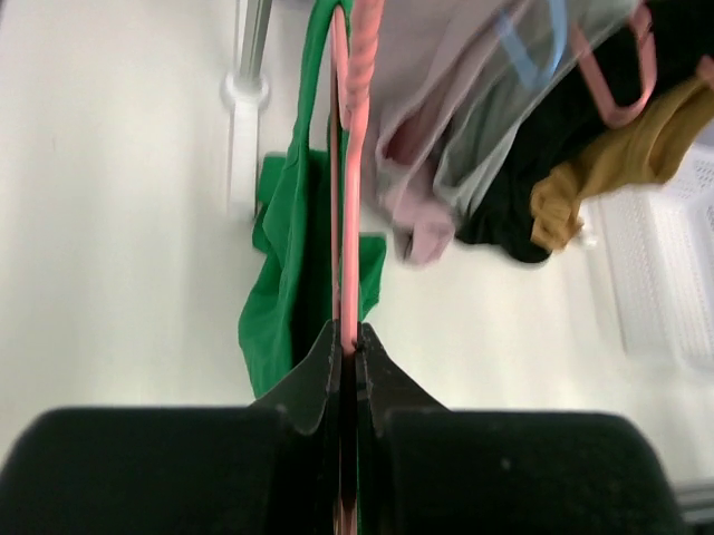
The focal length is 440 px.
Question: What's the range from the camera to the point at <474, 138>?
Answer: 47 cm

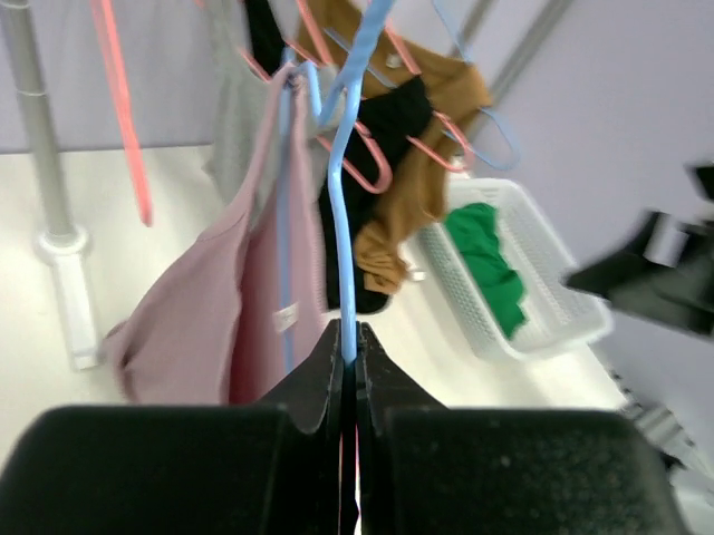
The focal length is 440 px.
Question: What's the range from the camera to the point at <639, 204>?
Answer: 80 cm

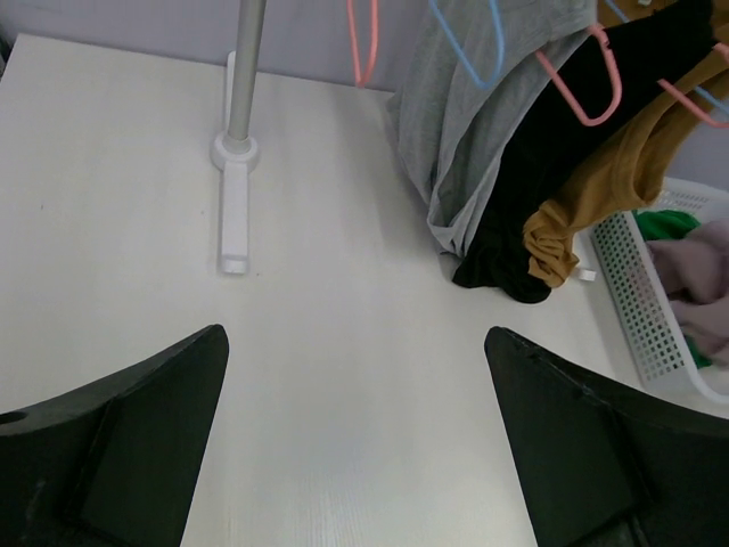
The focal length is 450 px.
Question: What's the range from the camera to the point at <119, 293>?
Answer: 47 cm

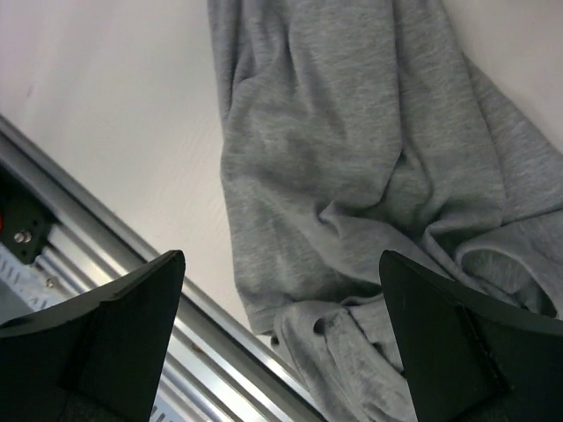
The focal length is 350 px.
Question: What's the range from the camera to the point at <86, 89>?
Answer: 30 cm

